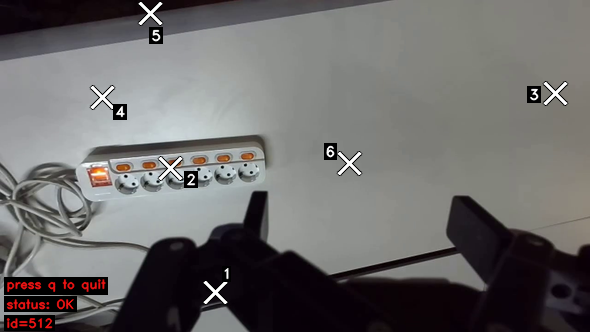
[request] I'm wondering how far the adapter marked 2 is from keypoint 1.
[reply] Around 51.6cm
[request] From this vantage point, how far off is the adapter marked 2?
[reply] Around 59.2cm
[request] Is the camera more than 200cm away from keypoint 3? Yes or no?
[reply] No
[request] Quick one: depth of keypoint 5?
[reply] Around 53.9cm
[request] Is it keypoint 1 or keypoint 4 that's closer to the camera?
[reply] Keypoint 1
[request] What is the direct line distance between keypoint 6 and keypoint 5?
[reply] Around 44.0cm
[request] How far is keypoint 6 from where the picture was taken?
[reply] Around 68.9cm
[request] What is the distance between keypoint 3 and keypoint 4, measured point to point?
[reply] Around 87.3cm
